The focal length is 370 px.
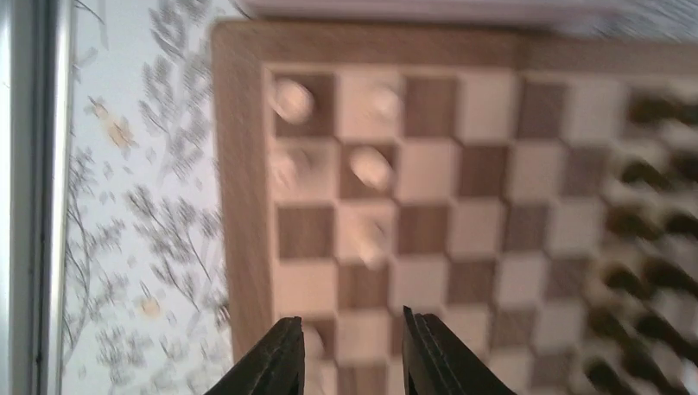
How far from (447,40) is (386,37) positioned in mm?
29

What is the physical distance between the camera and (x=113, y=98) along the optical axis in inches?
7.30

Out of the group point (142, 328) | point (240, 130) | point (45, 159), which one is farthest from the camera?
point (142, 328)

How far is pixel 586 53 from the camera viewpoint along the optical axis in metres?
0.182

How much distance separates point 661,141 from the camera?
0.199 meters

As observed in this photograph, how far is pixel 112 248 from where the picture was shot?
0.661 feet

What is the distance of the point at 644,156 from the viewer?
0.200m

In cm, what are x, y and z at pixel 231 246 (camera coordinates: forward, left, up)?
(18.5, 5.8, -2.5)

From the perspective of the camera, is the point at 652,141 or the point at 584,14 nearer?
the point at 584,14

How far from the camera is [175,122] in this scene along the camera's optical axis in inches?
7.53

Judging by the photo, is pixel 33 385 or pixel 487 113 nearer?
pixel 487 113

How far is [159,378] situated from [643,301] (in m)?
0.299

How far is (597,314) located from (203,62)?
265mm

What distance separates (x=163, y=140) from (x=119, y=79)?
0.034m

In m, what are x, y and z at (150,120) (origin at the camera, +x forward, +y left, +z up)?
(0.190, 0.101, 0.039)

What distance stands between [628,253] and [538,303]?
6.1 cm

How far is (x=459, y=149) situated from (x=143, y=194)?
16.6 centimetres

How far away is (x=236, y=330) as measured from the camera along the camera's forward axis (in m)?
0.195

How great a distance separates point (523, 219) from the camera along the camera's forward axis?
0.199 m

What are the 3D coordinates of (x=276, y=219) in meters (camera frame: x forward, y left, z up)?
(0.184, 0.036, -0.011)

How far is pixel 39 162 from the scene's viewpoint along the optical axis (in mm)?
193

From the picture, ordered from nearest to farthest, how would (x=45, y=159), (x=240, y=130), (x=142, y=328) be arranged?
(x=240, y=130)
(x=45, y=159)
(x=142, y=328)

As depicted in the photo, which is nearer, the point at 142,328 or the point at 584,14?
the point at 584,14
